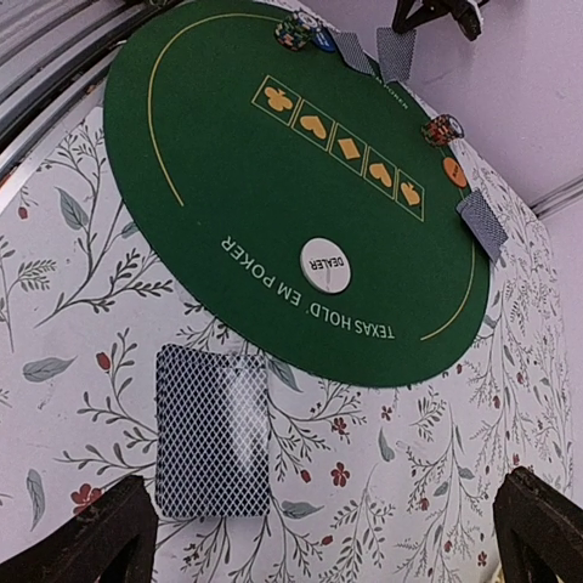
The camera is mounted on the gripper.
Question: Checking: how far is the white dealer token seen at (324, 261) from my camera right now?
Answer: ~0.330 m

Question: Ignore everything else; how wide is the white dealer token seen at (324, 261)?
Answer: ~0.048 m

Question: Estimate the distance from the camera to the floral cloth seen at (52, 324).
Answer: ~0.196 m

